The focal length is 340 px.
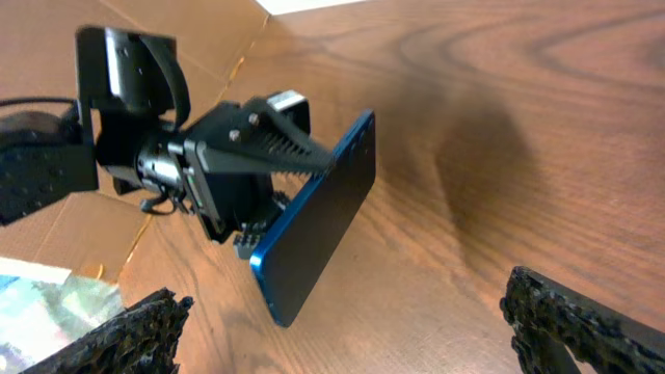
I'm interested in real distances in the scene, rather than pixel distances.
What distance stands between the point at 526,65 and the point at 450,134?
0.316 feet

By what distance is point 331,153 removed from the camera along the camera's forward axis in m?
0.214

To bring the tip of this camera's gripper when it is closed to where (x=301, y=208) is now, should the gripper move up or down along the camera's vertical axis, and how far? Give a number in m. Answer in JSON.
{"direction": "up", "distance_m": 0.022}

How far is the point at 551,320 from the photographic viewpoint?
2.97 inches

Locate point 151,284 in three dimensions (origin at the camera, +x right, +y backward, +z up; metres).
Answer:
(-0.382, -0.719, -0.212)

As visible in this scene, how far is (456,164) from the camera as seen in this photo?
343 millimetres

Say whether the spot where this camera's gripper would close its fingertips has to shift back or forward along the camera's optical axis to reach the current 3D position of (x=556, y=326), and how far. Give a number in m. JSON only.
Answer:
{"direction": "back", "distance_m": 0.021}

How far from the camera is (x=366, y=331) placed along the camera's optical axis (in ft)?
1.107

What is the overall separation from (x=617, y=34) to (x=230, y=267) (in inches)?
21.57

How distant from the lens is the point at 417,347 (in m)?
0.297

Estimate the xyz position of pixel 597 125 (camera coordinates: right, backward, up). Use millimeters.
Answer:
(218, -270, 49)

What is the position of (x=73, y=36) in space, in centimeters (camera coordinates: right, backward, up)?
(-50.7, -66.1, 29.4)

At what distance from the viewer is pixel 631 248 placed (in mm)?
228

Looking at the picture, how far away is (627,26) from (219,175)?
357 millimetres

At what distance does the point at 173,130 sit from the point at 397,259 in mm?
240

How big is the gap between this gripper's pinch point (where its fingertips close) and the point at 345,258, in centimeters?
30.2

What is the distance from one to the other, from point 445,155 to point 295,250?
225mm

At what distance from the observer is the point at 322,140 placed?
50.9 centimetres

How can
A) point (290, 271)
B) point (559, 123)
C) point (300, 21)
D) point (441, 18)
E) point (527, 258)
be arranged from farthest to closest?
point (300, 21), point (441, 18), point (559, 123), point (527, 258), point (290, 271)

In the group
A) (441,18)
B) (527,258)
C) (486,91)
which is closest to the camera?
(527,258)

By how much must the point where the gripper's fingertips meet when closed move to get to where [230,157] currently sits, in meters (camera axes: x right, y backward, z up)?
(-0.059, -0.108, 0.052)

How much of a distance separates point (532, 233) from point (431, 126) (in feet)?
0.527

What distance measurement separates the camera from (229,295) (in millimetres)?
516

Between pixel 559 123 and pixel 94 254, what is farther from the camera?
pixel 94 254

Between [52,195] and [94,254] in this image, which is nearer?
[52,195]

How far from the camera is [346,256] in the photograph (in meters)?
0.392

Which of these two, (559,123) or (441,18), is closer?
(559,123)
